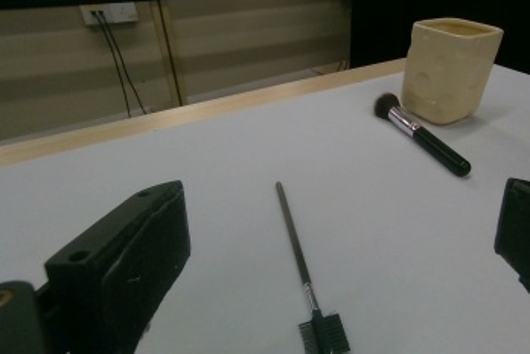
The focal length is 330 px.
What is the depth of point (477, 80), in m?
0.388
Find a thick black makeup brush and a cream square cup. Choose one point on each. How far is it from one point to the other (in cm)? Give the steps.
Thick black makeup brush: pixel (422, 131), depth: about 36.9 cm
Cream square cup: pixel (450, 58), depth: about 36.3 cm
Difference in the image plane: about 8.5 cm
Depth difference = 36.9 - 36.3 = 0.6 cm
Total distance = sqrt(difference in the image plane^2 + depth difference^2) = sqrt(8.5^2 + 0.6^2) = 8.5 cm
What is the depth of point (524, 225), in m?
0.078
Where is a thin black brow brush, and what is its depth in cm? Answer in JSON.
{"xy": [303, 276], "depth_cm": 22.7}
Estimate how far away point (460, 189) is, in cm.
31.1
